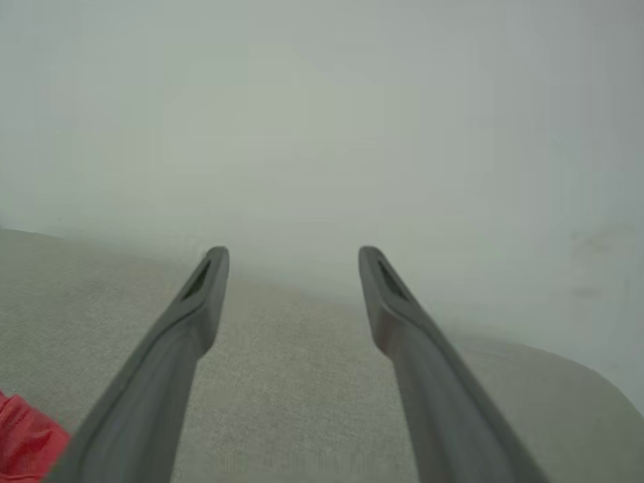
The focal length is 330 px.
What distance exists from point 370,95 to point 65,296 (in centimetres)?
52.5

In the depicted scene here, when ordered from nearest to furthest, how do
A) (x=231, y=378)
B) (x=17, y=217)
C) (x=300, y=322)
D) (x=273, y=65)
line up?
(x=231, y=378) → (x=300, y=322) → (x=273, y=65) → (x=17, y=217)

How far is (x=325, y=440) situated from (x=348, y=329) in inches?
6.34

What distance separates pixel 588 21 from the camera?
1.431 ft

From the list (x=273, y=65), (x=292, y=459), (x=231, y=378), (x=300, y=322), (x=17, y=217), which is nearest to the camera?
(x=292, y=459)

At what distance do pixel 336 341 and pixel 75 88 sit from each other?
2.345ft

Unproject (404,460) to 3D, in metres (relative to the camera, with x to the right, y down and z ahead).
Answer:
(0.071, 0.189, 0.289)

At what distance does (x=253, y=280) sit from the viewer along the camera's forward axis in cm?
69.8

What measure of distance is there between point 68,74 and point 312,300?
66.9cm

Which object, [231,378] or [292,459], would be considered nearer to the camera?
[292,459]

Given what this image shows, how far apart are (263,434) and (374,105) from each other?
1.542ft

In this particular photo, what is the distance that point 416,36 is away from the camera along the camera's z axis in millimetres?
477

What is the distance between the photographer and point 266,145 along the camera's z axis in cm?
58.0

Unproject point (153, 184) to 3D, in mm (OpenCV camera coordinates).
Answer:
(-356, -121, 663)

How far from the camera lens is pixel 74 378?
29.6 centimetres

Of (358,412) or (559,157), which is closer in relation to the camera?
(358,412)

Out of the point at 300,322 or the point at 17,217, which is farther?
the point at 17,217

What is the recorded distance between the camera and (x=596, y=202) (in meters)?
0.518

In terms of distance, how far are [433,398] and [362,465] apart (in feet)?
0.860

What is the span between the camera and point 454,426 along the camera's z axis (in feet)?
0.201

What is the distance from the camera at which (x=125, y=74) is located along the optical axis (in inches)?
22.96

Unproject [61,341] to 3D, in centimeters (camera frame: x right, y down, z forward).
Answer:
(-28.7, 11.0, 33.2)

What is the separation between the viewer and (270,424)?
29.3 centimetres
